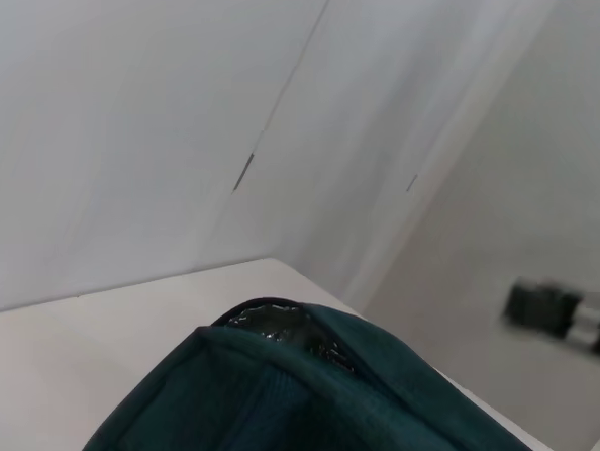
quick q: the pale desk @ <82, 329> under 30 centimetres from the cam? no
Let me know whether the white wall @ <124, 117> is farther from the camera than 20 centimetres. yes
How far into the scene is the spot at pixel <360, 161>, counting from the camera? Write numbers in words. ninety-two centimetres
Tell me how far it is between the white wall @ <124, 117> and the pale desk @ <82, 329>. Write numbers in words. seventeen centimetres
